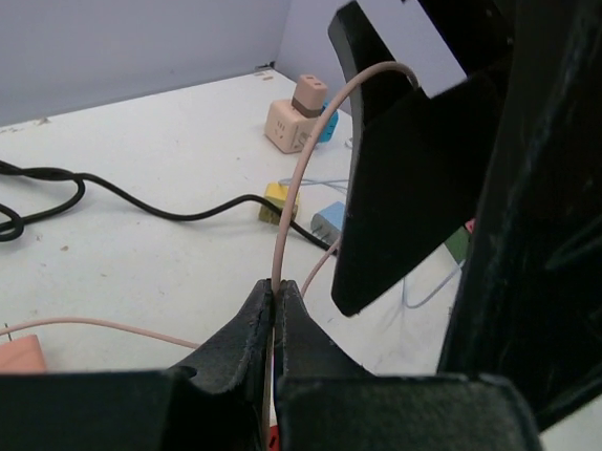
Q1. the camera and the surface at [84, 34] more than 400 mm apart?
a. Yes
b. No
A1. a

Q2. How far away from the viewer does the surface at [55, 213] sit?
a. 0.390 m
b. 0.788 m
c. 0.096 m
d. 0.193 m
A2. a

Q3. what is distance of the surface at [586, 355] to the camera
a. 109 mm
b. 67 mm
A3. b

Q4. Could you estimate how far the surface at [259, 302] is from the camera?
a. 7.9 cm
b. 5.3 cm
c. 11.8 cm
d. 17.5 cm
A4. c

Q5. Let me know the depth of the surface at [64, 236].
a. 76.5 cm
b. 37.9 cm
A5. b

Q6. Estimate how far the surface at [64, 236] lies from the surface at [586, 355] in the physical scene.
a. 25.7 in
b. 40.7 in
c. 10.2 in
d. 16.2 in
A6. d

